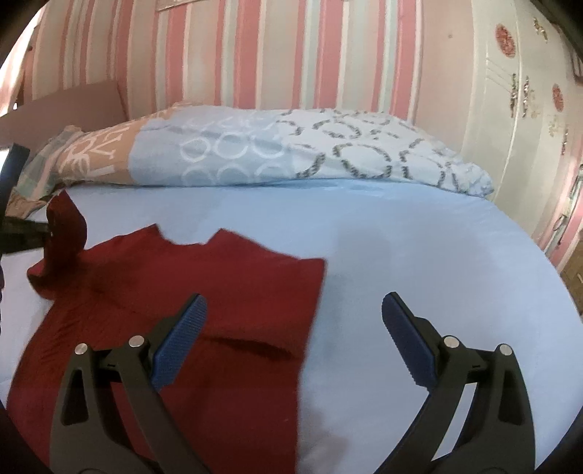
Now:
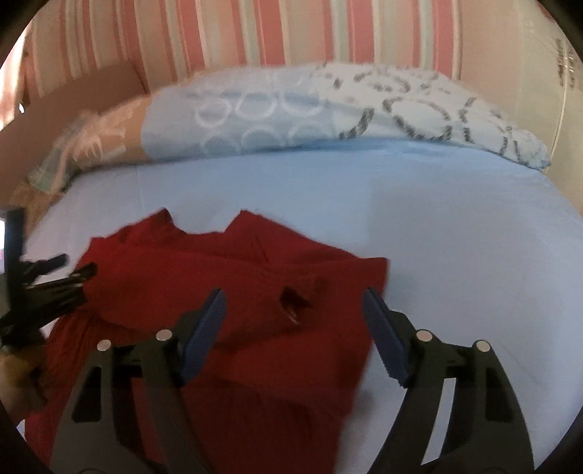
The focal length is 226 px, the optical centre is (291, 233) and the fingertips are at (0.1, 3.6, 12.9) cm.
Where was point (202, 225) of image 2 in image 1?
[186, 238]
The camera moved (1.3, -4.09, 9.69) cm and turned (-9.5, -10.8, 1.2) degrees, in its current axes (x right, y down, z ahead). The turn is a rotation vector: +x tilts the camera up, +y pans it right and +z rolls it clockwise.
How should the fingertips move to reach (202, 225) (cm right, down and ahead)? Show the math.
Same point in image 1: (186, 238)
Lens distortion: too large to triangulate
Depth by eye ≈ 31.9 cm
Right of the camera ≈ -13.3 cm
Down from the camera ≈ -1.2 cm
From the fingertips = (right, down, depth) − fingertips = (-13.3, -1.2, 31.9) − (0.1, 3.6, 12.9) = (-13.4, -4.8, 19.0) cm
Between the fingers? no
